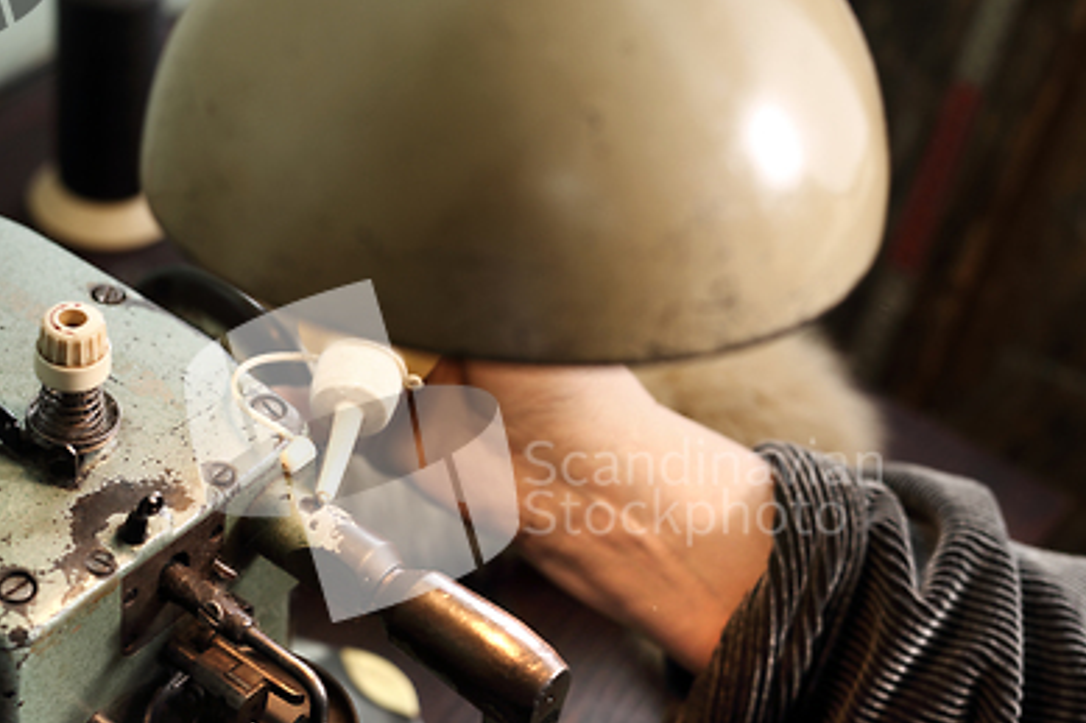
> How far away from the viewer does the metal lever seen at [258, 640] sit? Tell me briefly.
Maybe 40.3 centimetres.
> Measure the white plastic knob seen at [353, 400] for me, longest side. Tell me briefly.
Probably 4.2 centimetres.
